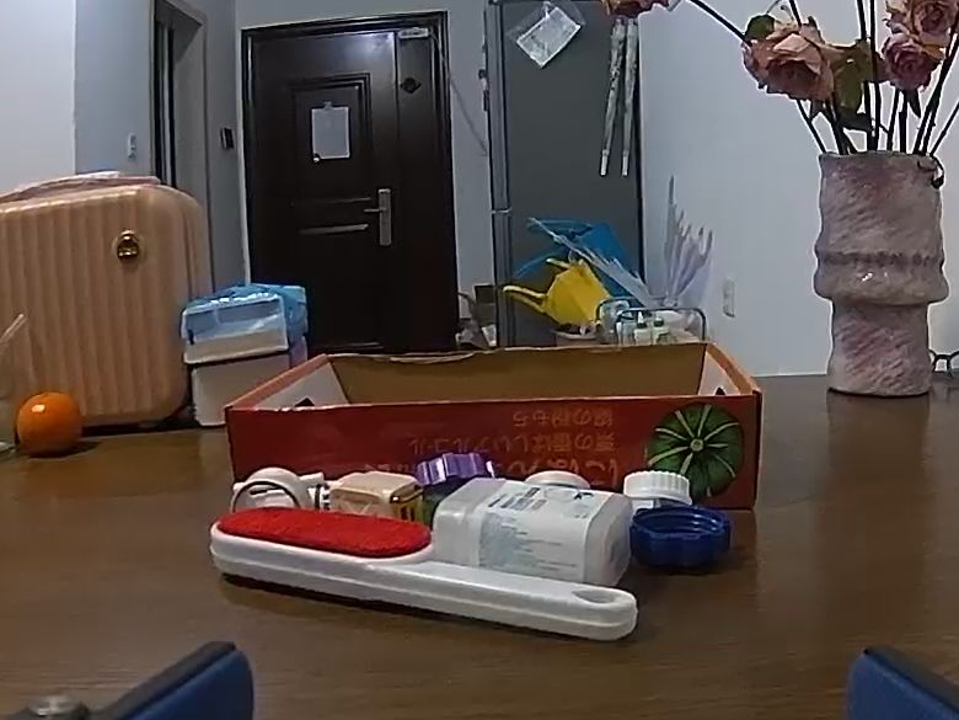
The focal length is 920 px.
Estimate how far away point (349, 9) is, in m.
4.678
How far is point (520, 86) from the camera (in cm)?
322.7
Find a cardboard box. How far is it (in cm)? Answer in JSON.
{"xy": [670, 406], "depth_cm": 52.4}
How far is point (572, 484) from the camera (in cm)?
50.3
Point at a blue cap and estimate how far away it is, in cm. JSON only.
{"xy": [670, 534], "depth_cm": 45.1}
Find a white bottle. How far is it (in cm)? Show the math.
Pixel: (520, 528)
Edge pixels: (434, 514), (628, 542)
Size in the image = sqrt((628 - 434)^2 + (542 - 514)^2) = 196 px
Actual size ≈ 9.1 cm
Distance from the camera = focal length * actual size / size in the image = 920 * 9.1 / 196 = 42.7 cm
